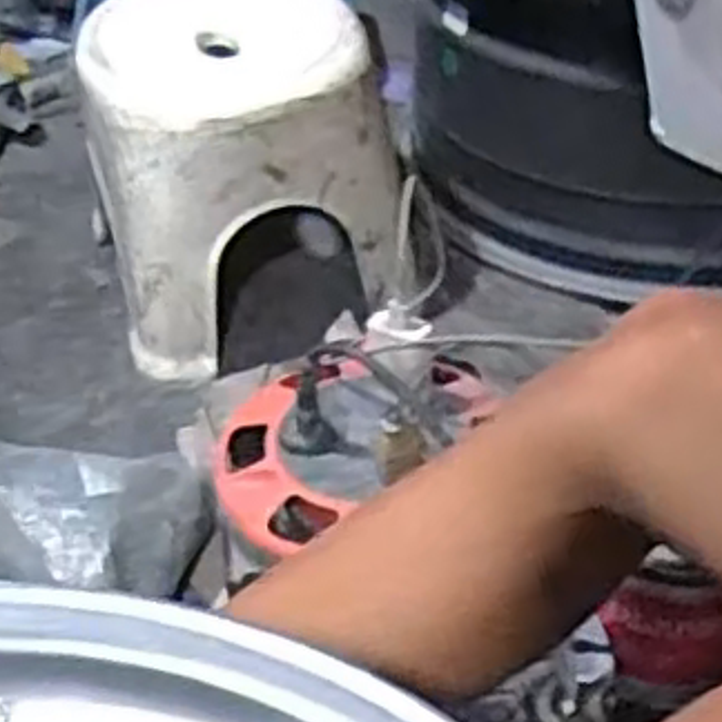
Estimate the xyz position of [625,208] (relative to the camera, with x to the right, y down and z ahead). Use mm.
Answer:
(203, -118, 1047)

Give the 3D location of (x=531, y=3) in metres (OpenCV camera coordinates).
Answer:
(0.120, -0.254, 0.952)

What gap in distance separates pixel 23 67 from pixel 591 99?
2.290 ft

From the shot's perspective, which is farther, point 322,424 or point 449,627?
point 322,424

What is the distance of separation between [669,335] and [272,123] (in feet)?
1.419

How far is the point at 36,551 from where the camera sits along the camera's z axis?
0.783 meters

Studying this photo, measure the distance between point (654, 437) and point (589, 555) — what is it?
0.066m

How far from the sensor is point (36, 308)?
3.720ft

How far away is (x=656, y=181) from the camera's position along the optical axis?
1015 millimetres

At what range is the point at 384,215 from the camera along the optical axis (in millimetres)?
1025

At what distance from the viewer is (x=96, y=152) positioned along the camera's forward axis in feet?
3.279

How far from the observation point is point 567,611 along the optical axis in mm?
637

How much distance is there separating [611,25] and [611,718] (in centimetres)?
45.3

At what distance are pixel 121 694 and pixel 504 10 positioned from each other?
0.677 meters

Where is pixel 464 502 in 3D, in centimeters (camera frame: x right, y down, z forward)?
(4.8, 6.6, 63.4)

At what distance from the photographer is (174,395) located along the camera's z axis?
1.034m

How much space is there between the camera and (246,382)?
3.395ft

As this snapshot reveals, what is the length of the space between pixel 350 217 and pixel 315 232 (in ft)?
0.537

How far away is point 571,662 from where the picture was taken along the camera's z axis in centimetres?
75.5

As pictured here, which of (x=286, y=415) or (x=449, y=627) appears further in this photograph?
(x=286, y=415)
